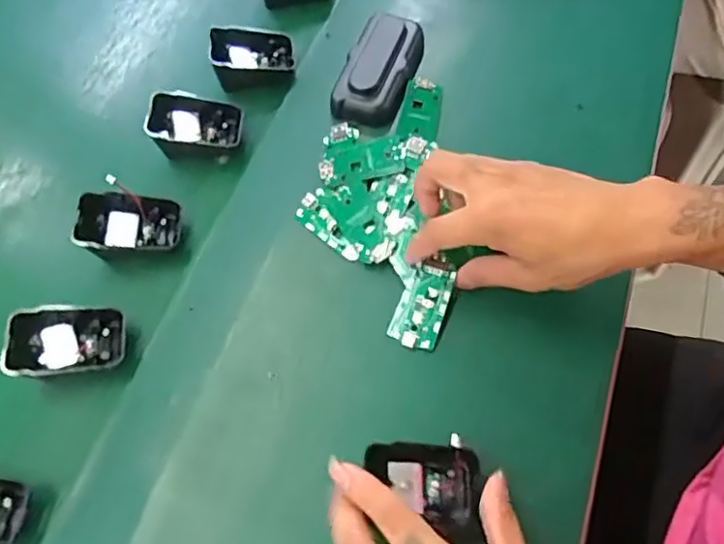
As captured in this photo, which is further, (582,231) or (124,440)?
(124,440)

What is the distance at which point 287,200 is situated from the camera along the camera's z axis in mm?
451

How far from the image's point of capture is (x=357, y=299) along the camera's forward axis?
42.4 centimetres

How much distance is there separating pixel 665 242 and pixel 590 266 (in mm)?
42

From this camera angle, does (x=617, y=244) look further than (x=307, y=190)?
No

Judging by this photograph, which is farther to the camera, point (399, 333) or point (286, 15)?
point (286, 15)

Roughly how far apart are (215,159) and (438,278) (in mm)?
210

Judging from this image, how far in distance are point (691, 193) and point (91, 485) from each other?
15.28 inches

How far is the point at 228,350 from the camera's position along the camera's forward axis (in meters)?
0.41

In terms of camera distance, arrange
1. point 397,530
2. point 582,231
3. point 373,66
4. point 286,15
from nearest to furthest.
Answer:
1. point 397,530
2. point 582,231
3. point 373,66
4. point 286,15

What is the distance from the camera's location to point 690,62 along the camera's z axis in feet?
2.51

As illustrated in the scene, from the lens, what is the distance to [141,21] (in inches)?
22.33

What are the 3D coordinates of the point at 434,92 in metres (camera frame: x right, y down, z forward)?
(0.059, -0.145, 0.476)

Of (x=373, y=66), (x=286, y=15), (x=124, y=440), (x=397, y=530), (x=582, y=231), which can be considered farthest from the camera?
(x=286, y=15)

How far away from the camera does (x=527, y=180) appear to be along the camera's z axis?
1.134ft

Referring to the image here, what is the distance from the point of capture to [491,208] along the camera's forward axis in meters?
0.34

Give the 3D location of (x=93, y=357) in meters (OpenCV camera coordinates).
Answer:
(-0.178, 0.056, 0.410)

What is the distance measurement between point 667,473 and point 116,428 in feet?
1.39

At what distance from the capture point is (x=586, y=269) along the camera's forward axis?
0.33 meters

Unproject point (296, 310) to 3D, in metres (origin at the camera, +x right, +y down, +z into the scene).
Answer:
(-0.044, 0.026, 0.419)

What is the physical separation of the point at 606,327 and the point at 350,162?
0.716 feet

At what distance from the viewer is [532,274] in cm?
34.7

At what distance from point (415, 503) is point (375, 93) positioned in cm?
29.7
